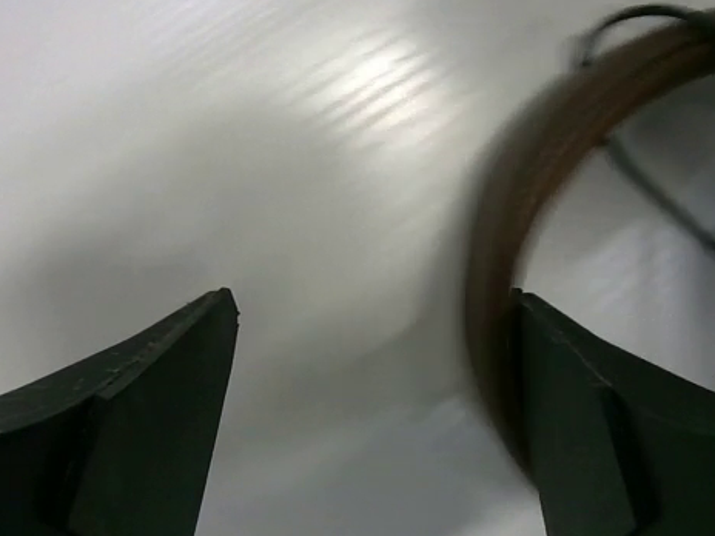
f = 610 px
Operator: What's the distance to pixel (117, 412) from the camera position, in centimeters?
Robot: 9.2cm
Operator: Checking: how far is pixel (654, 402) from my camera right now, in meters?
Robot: 0.077m
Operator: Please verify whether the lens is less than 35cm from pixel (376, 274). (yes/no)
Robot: yes
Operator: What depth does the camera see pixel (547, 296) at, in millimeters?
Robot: 167mm
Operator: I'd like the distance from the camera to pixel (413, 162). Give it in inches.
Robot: 6.2in
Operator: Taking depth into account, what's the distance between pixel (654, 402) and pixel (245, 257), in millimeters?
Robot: 106mm
